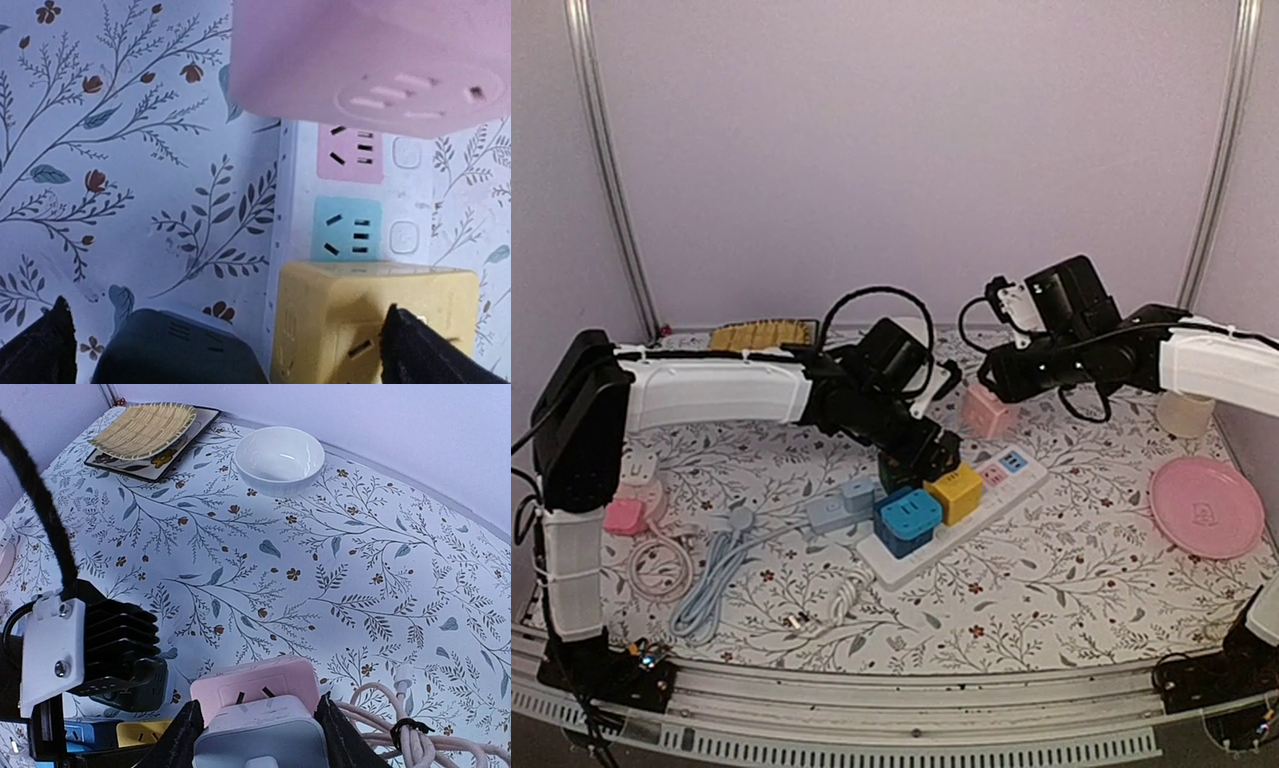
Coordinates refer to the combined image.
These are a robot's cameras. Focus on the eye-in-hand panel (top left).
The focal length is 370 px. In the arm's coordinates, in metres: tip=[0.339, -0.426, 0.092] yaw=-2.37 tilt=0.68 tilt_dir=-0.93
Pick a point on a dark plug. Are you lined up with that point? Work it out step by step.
Dark plug: at (176, 374)
Spot straight below the gripper: (211, 288)
Gap right in the picture ≈ -0.015 m
Gap up in the picture ≈ -0.012 m
Picture right, in the arm's axes = (cos(yaw), sin(yaw)) = (cos(-2.37), sin(-2.37)) = (-0.717, -0.697)
Picture up, in the arm's axes = (-sin(yaw), cos(yaw)) = (0.697, -0.717)
Move = gap right × picture right + gap up × picture up = -0.015 × (-0.717, -0.697) + (-0.012) × (0.697, -0.717) = (0.002, 0.019) m
Target = tip + move = (0.339, -0.426) + (0.002, 0.019) = (0.341, -0.407) m
Length of the move = √(0.002² + 0.019²) = 0.019 m
Lined up (within 0.02 m)? 0.019 < 0.02, so yes
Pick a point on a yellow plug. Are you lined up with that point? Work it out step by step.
Yellow plug: at (372, 325)
Spot straight below the gripper: (211, 288)
Gap right in the picture ≈ 0.042 m
Gap up in the picture ≈ 0.000 m
Picture right, in the arm's axes = (cos(yaw), sin(yaw)) = (cos(-2.37), sin(-2.37)) = (-0.717, -0.697)
Picture up, in the arm's axes = (-sin(yaw), cos(yaw)) = (0.697, -0.717)
Move = gap right × picture right + gap up × picture up = 0.042 × (-0.717, -0.697) + 0.000 × (0.697, -0.717) = (-0.030, -0.029) m
Target = tip + move = (0.339, -0.426) + (-0.030, -0.029) = (0.309, -0.455) m
Length of the move = √((-0.030)² + (-0.029)²) = 0.042 m
Lined up (within 0.02 m)? 0.042 ≥ 0.02, so no
